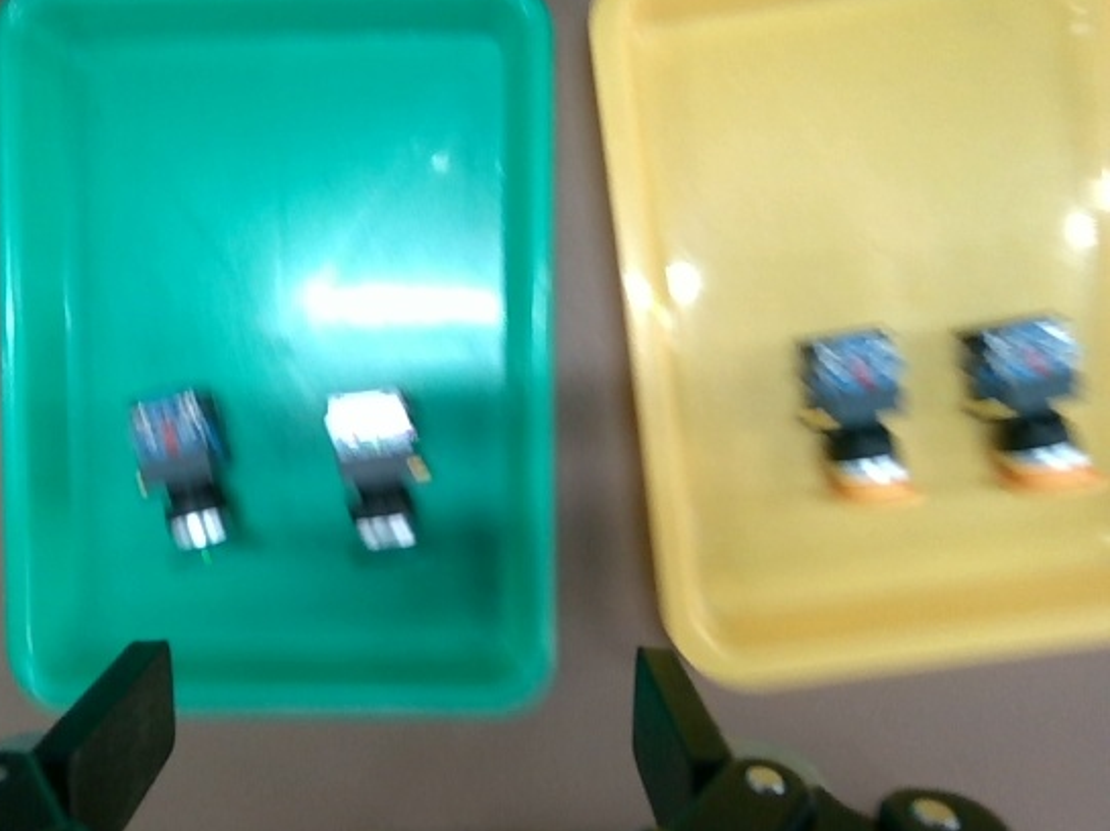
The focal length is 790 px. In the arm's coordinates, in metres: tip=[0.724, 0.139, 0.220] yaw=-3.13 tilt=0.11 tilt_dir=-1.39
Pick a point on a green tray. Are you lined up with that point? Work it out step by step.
Green tray: at (275, 182)
Going straight down, the gripper lands at: (445, 499)
Offset right in the image ≈ -0.078 m
Offset up in the image ≈ 0.153 m
Image right, in the arm's axes = (cos(yaw), sin(yaw)) = (cos(-3.13), sin(-3.13)) = (-1.000, -0.012)
Image up, in the arm's axes = (-sin(yaw), cos(yaw)) = (0.012, -1.000)
Move = offset right * image right + offset up * image up = -0.078 * (-1.000, -0.012) + 0.153 * (0.012, -1.000) = (0.080, -0.152) m
Goal = tip + move = (0.724, 0.139) + (0.080, -0.152) = (0.804, -0.013) m
Length of the move = sqrt(0.080^2 + (-0.152)^2) = 0.172 m
Lined up (within 0.02 m)? 0.172 >= 0.02, so no
